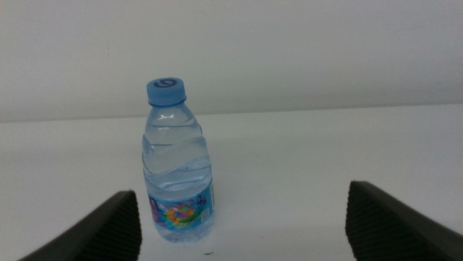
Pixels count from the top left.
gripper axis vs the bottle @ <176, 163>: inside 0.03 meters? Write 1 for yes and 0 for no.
0
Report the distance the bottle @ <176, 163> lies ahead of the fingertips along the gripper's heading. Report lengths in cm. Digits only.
16
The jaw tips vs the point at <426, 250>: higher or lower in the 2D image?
higher
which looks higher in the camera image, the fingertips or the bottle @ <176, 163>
the bottle @ <176, 163>
